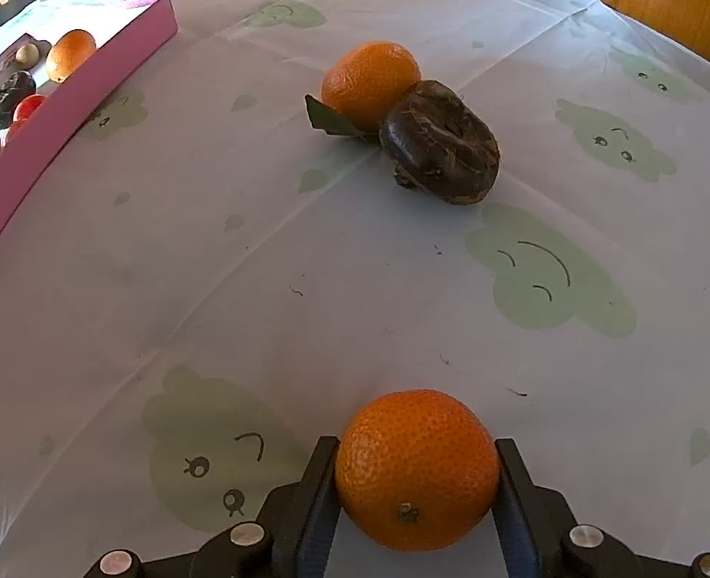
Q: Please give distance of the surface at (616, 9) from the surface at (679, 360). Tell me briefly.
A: Around 33.1 centimetres, point to point.
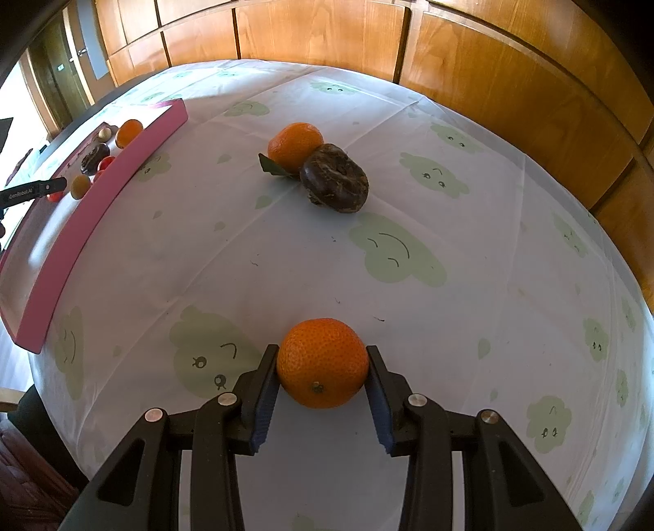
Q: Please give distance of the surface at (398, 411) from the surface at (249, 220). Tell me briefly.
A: Around 13.9 centimetres, point to point.
